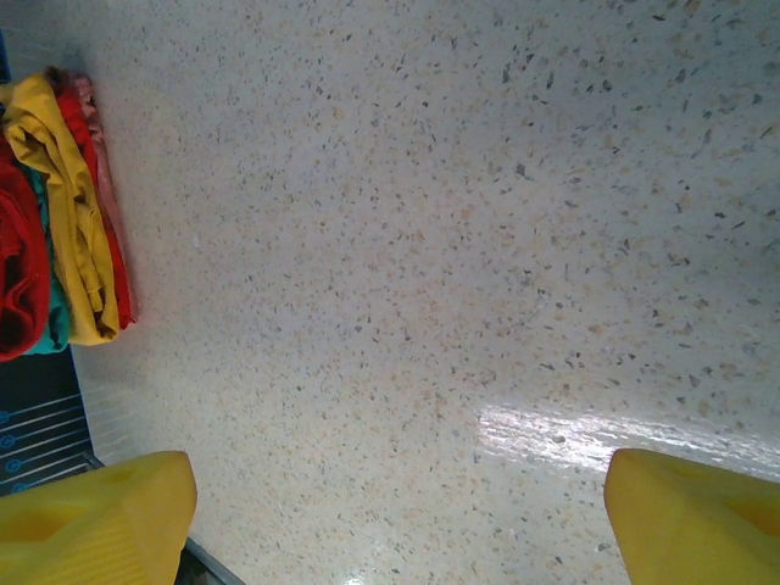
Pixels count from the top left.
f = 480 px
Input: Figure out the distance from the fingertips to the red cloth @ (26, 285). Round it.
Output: 0.41 m.
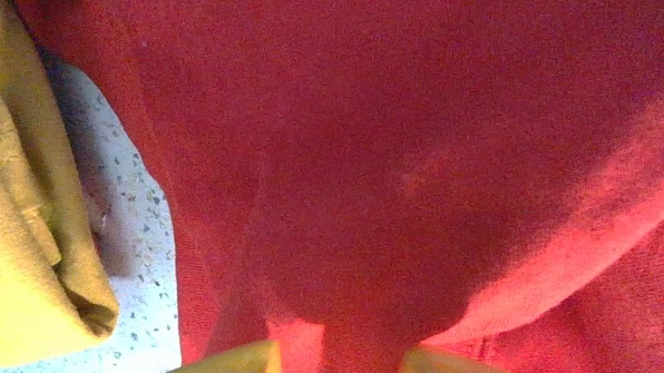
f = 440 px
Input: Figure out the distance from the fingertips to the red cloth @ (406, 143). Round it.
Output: 0.05 m.
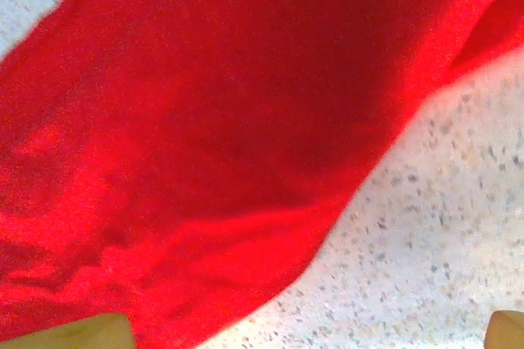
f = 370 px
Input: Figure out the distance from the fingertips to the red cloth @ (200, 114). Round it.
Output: 0.11 m.
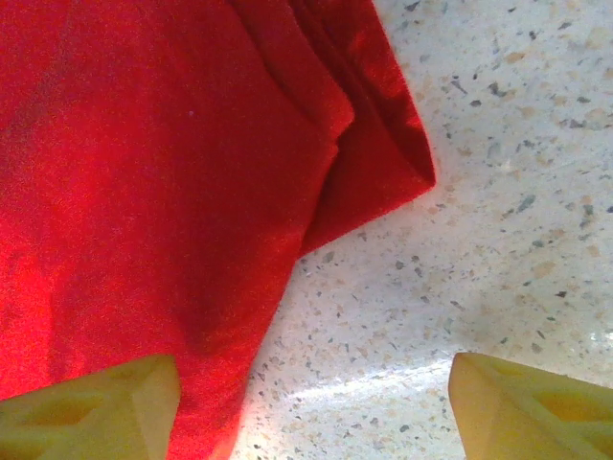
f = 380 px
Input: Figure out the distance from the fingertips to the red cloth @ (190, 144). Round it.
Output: 0.07 m.
